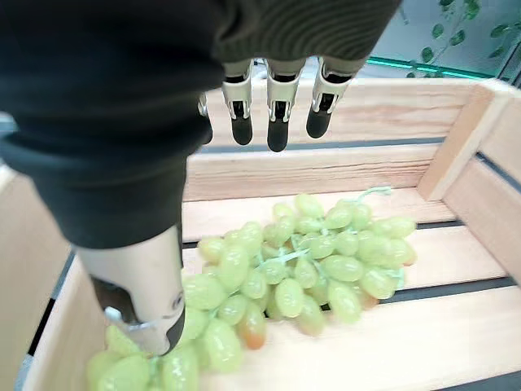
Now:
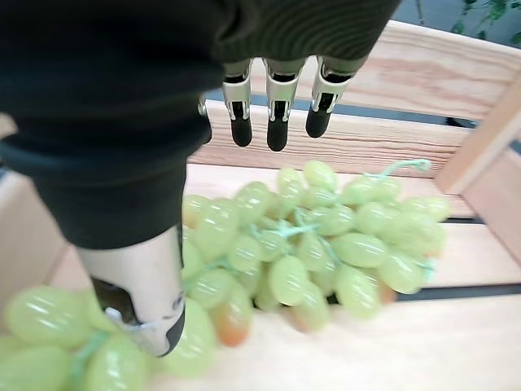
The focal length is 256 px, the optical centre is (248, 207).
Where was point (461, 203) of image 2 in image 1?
[443, 207]
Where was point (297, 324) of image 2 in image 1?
[300, 329]
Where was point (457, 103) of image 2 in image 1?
[420, 128]
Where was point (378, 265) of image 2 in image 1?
[358, 279]
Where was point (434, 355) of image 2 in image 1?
[412, 344]
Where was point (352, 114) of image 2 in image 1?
[331, 148]
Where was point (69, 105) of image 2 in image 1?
on the gripper
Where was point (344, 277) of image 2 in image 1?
[333, 290]
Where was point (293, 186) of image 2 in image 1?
[285, 220]
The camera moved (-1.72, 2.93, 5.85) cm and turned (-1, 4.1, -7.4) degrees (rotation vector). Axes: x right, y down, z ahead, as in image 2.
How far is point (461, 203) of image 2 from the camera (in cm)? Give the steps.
In image 1: (443, 207)
Lens distortion: small
Corrected for the turn = (443, 207) rotated by (1, -4.1, 7.4) degrees = (414, 225)
Parallax in x = 414 - 461 = -47 px
Pixels from centre = 414 - 248 = 166 px
Depth = (focal length * move right - pixels from centre * move ahead) / parallax = (256 * (-1.72) - 166 * 5.85) / (-47) = (-440.32 - 971.1) / (-47) = -1411.42 / (-47) = 30.0 cm
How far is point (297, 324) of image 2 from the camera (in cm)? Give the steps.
In image 1: (300, 329)
Lens distortion: small
Corrected for the turn = (300, 329) rotated by (1, -4.1, 7.4) degrees = (265, 327)
Parallax in x = 265 - 297 = -32 px
Pixels from centre = 265 - 248 = 17 px
Depth = (focal length * move right - pixels from centre * move ahead) / parallax = (256 * (-1.72) - 17 * 5.85) / (-32) = (-440.32 - 99.45) / (-32) = -539.77 / (-32) = 16.9 cm
